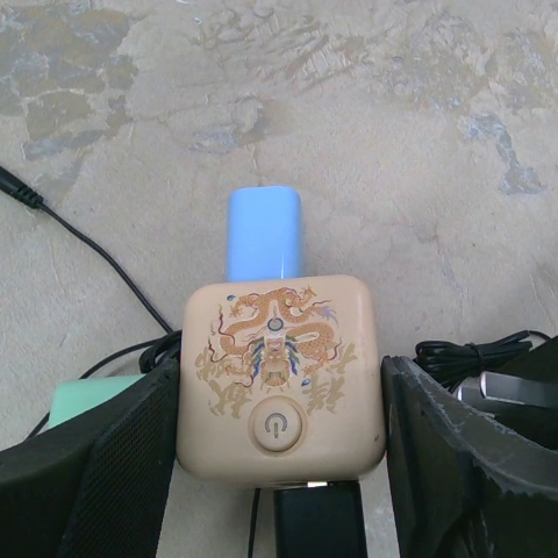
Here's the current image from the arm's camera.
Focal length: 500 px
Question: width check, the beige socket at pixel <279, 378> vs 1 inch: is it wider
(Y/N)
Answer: Y.

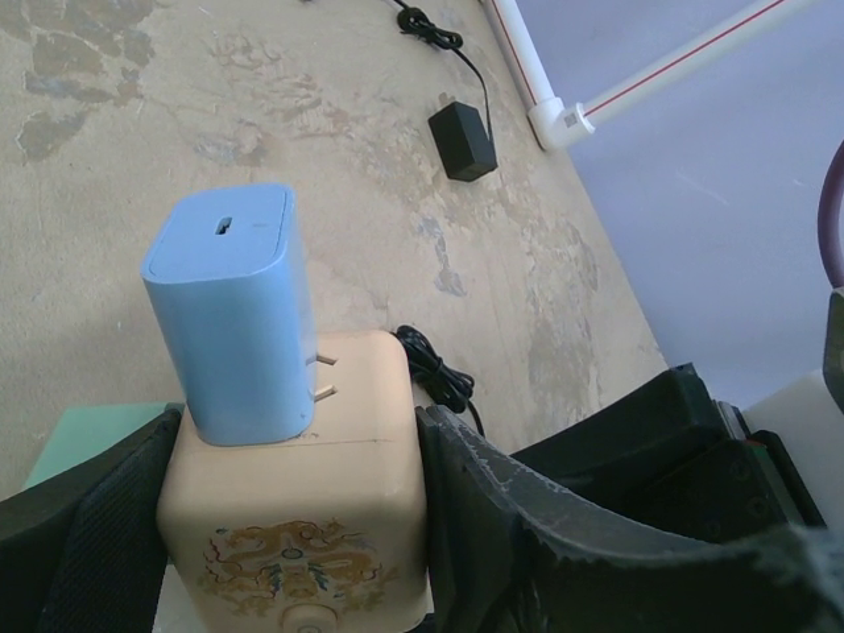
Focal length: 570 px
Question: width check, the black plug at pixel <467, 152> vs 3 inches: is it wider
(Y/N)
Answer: N.

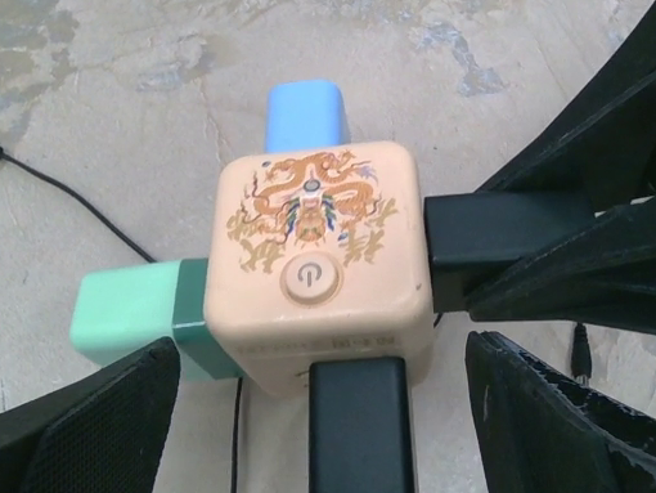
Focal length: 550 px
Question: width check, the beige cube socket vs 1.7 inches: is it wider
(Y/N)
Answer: Y.

